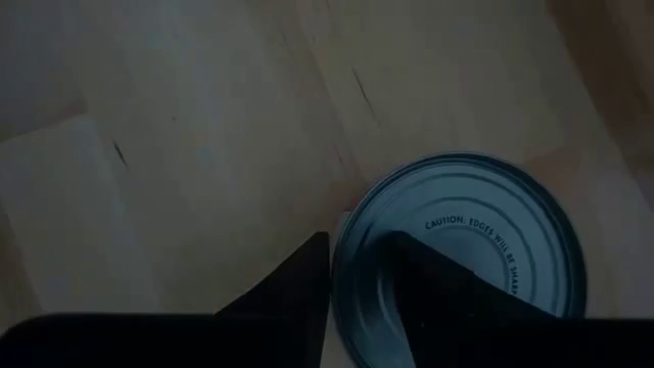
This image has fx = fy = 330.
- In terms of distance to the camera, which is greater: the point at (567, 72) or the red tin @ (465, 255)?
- The point at (567, 72)
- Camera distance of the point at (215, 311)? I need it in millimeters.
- Around 128 millimeters
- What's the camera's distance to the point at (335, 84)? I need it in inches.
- Around 5.3 inches
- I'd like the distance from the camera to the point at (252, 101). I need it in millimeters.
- Around 133 millimeters
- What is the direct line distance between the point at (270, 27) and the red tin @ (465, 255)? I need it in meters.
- Around 0.113 meters
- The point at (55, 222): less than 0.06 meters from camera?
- No
